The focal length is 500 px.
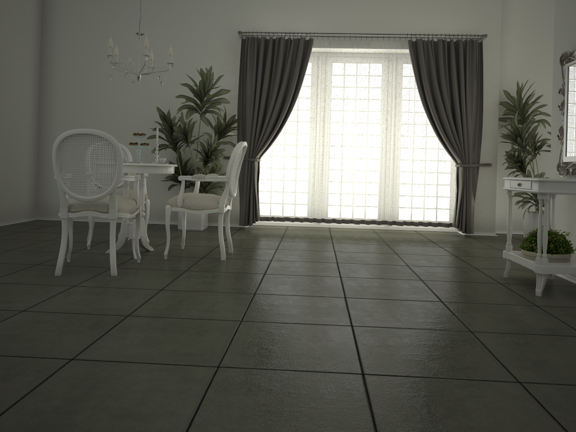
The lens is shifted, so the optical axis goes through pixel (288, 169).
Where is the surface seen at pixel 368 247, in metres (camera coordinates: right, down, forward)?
(0.86, 0.84, 5.32)

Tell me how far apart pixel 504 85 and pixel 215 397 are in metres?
6.51

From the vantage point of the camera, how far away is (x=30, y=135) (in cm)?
688

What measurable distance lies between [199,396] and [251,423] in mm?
260

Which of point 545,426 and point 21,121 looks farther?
point 21,121

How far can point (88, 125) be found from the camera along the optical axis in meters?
7.03

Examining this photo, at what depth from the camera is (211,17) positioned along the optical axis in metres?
6.94

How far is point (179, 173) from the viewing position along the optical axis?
6582mm

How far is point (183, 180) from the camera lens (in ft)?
14.1

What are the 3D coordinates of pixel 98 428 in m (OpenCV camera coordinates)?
(-0.58, 0.80, 1.53)

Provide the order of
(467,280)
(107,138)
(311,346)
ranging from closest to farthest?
(311,346)
(107,138)
(467,280)

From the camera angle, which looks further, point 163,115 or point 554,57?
point 163,115

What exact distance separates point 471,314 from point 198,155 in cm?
479

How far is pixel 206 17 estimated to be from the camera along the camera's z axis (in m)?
6.94

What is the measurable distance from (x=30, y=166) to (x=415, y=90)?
540cm

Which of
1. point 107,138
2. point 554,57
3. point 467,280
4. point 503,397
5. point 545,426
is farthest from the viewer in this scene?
point 554,57

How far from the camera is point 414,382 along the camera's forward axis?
1.93 meters

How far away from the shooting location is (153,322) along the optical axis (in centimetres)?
259

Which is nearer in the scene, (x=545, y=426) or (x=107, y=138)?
(x=545, y=426)

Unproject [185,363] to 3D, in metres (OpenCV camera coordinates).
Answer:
(-0.42, 0.80, 2.05)

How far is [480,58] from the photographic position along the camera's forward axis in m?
6.57

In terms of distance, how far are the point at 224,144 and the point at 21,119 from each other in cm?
272

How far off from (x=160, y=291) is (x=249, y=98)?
388 cm
